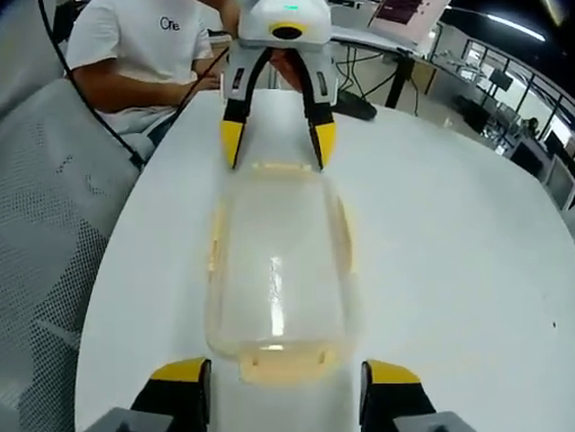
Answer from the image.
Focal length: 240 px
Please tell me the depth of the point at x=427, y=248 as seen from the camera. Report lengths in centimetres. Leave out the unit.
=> 21.1
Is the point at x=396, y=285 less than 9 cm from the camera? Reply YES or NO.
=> NO
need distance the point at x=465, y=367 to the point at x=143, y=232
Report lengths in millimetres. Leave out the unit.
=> 315
